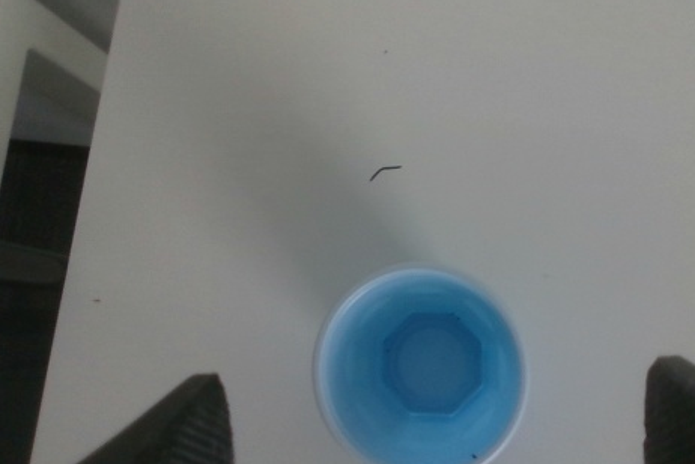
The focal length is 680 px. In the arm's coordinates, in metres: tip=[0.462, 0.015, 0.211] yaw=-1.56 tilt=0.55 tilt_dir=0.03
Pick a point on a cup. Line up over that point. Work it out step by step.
Cup: at (418, 369)
Spot straight below the gripper: (439, 390)
Offset right in the picture ≈ -0.009 m
Offset up in the picture ≈ 0.009 m
Picture right, in the arm's axes = (cos(yaw), sin(yaw)) = (cos(-1.56), sin(-1.56)) = (0.011, -1.000)
Picture up, in the arm's axes = (-sin(yaw), cos(yaw)) = (1.000, 0.011)
Move = offset right × picture right + offset up × picture up = -0.009 × (0.011, -1.000) + 0.009 × (1.000, 0.011) = (0.009, 0.009) m
Goal = tip + move = (0.462, 0.015) + (0.009, 0.009) = (0.471, 0.024) m
Length of the move = √(0.009² + 0.009²) = 0.013 m
Already lined up (within 0.02 m)? 0.013 < 0.02, so yes
